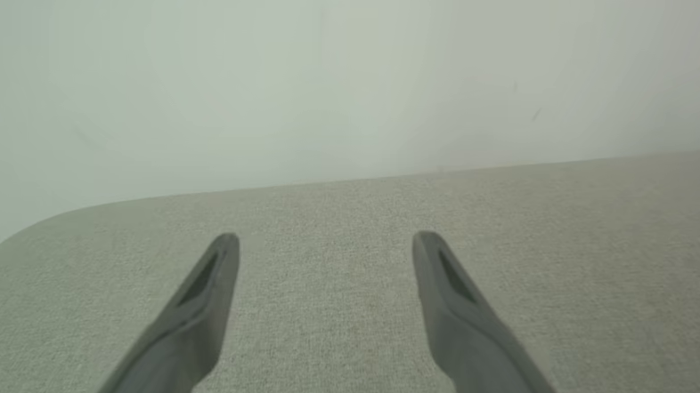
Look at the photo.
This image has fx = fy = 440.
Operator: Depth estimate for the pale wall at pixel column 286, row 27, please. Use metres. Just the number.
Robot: 0.527
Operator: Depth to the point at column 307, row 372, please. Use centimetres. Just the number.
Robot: 21.4
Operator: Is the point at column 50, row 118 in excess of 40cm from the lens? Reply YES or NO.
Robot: YES
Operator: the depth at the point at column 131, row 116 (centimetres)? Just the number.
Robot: 55.3
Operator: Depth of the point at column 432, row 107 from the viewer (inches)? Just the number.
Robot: 22.8
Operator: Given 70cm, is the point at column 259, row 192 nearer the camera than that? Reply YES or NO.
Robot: YES
